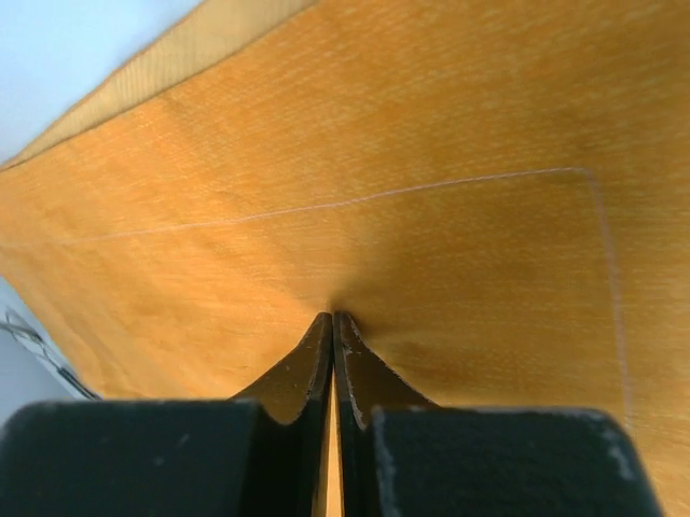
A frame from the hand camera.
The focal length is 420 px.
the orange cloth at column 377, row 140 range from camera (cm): 9.6
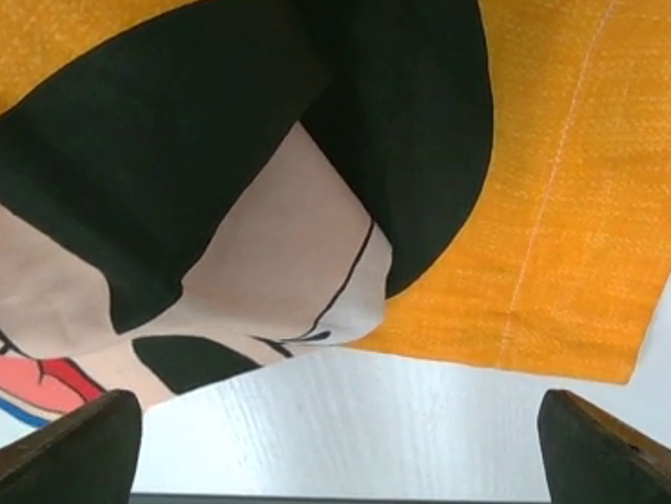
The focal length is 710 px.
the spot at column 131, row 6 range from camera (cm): 14.2
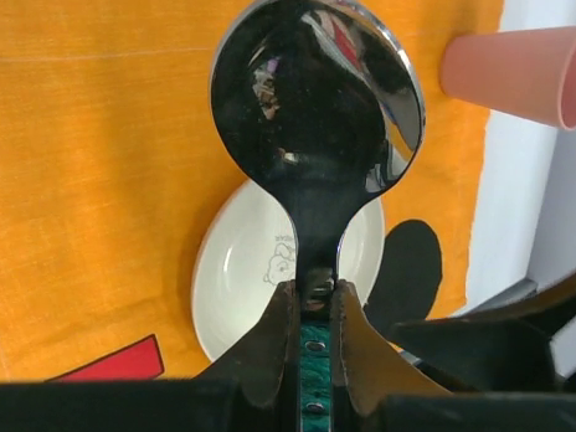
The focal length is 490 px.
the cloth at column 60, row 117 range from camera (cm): 27.4
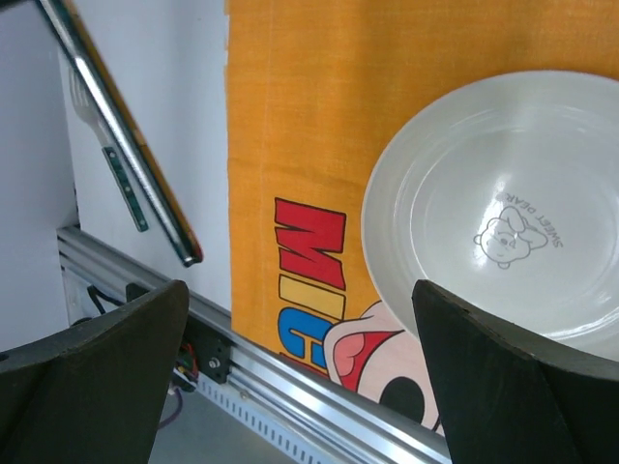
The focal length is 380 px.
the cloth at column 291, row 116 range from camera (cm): 31.8
